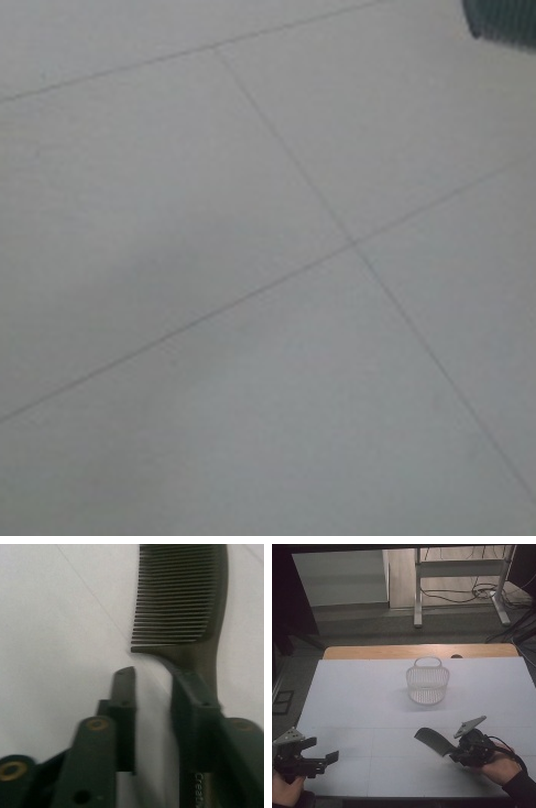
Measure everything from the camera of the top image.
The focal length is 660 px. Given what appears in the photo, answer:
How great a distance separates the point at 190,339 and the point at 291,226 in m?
0.06

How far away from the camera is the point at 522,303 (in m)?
0.24

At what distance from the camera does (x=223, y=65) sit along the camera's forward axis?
0.24m

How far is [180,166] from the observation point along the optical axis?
217 mm

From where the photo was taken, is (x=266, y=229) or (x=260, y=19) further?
(x=260, y=19)

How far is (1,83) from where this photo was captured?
0.20m

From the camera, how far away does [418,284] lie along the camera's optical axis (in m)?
0.23

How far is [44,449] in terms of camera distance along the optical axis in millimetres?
161

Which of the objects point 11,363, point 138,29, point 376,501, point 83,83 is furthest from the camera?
point 138,29

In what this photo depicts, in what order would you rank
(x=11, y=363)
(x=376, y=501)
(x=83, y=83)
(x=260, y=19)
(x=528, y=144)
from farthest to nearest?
(x=528, y=144) → (x=260, y=19) → (x=83, y=83) → (x=376, y=501) → (x=11, y=363)

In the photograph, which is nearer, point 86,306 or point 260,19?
point 86,306

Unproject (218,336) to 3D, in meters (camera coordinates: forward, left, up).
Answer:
(0.194, 0.015, -0.020)

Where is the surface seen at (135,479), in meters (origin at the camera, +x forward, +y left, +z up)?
(0.166, 0.034, -0.054)

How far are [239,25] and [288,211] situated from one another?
8.5cm

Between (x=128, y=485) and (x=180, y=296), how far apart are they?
0.06 m

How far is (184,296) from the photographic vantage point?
195 mm

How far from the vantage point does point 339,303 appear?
21.5 centimetres

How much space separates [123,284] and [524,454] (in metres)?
0.14

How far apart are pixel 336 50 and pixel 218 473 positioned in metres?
0.18

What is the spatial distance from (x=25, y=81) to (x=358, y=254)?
0.12m

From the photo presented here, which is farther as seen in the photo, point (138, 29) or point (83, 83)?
point (138, 29)

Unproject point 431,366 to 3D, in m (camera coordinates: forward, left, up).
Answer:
(0.217, -0.051, -0.031)

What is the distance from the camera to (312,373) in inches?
7.89
